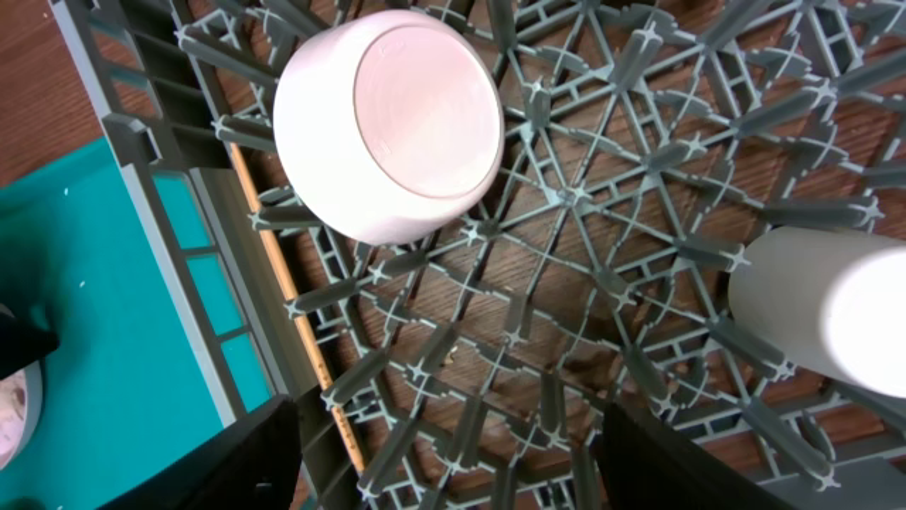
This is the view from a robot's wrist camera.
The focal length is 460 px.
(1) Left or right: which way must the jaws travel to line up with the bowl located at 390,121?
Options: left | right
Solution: left
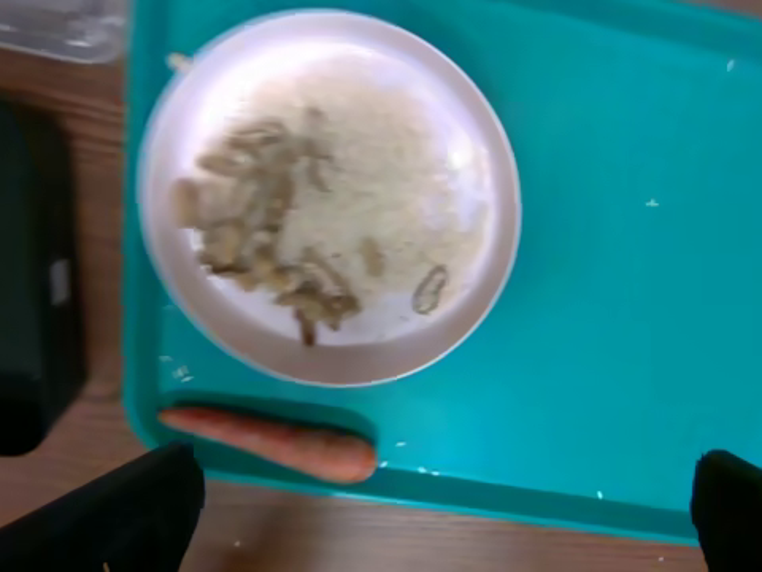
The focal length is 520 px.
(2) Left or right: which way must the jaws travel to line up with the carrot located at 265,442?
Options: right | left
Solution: left
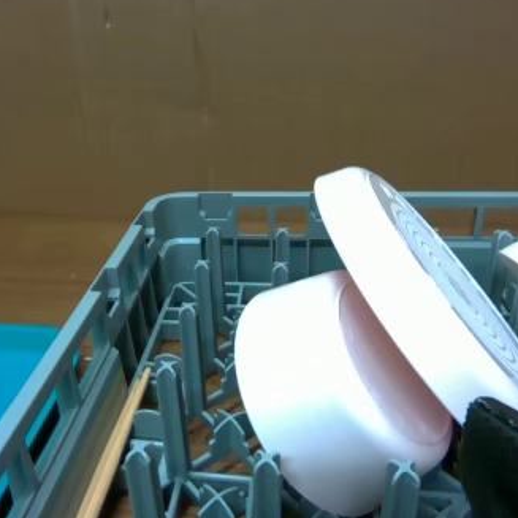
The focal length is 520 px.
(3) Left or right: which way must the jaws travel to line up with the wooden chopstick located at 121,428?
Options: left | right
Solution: left
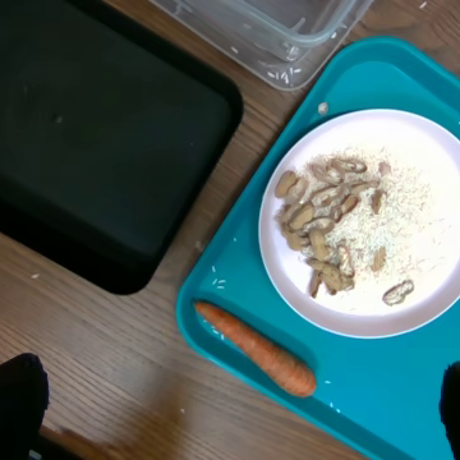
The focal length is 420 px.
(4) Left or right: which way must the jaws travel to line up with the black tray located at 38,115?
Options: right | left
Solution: left
